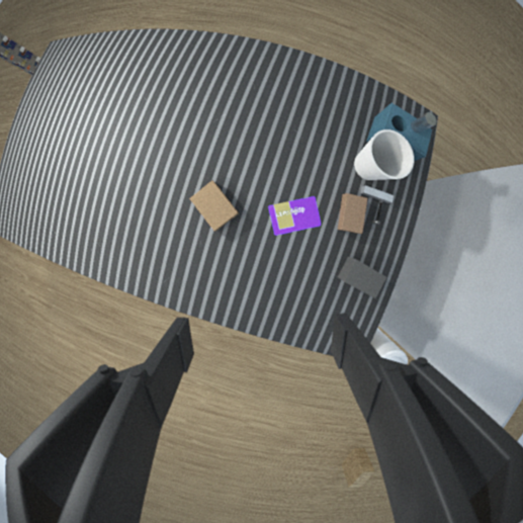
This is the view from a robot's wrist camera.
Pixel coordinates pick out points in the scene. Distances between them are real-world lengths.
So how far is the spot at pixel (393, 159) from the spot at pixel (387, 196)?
approximately 0.072 m

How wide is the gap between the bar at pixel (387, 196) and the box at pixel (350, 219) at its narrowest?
approximately 0.010 m

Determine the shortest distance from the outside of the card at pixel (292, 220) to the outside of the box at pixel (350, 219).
approximately 0.033 m

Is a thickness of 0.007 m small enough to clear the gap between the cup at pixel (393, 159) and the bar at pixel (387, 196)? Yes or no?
yes

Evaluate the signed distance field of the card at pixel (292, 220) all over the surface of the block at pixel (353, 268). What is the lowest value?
approximately 0.080 m

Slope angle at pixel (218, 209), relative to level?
approximately 0 degrees

